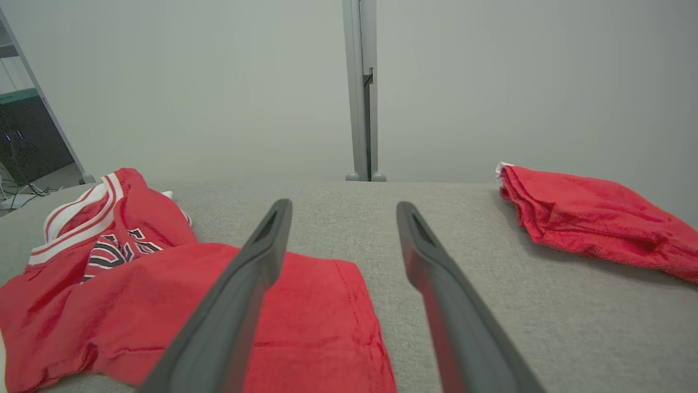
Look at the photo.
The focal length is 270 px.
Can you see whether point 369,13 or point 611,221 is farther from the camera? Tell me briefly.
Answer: Point 369,13 is more distant.
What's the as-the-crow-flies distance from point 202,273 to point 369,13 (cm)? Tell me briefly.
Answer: 56.8 cm or so.
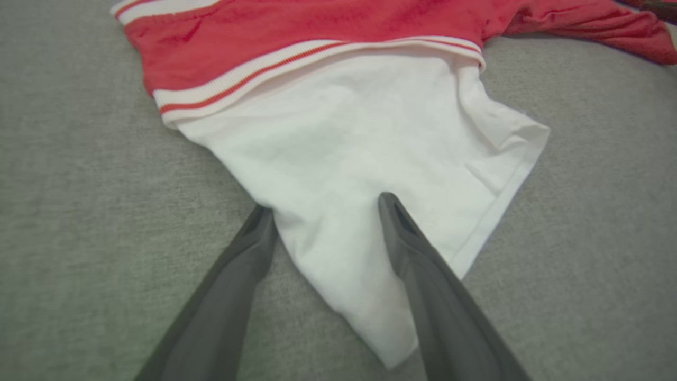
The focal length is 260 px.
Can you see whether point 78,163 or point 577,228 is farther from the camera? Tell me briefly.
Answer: Point 577,228 is more distant.
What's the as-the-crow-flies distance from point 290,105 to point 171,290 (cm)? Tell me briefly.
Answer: 8.6 cm or so.
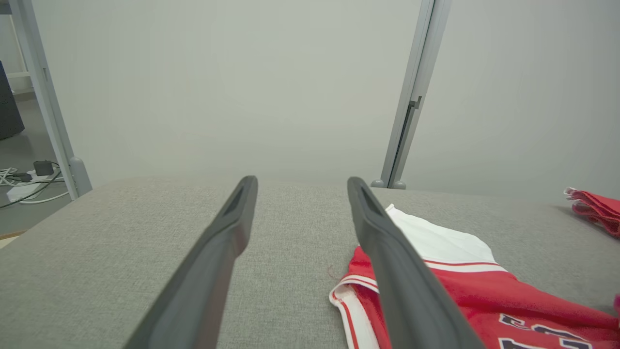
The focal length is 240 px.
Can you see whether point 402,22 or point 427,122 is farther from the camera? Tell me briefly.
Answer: Point 427,122 is more distant.
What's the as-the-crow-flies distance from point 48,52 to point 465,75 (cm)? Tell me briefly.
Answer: 109.6 cm or so.
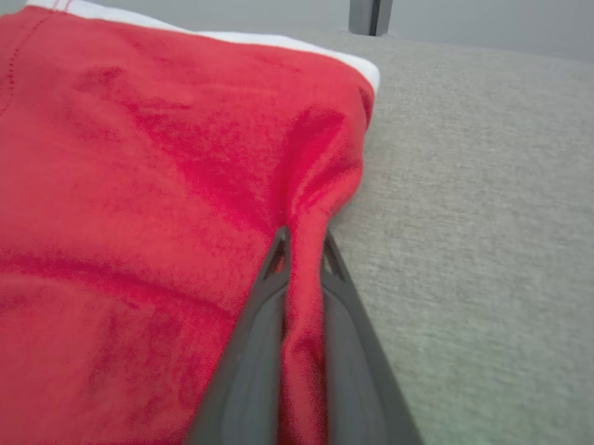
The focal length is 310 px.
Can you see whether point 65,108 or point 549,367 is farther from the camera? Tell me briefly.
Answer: Point 65,108 is more distant.
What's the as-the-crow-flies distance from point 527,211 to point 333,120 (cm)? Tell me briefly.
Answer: 8.2 cm or so.
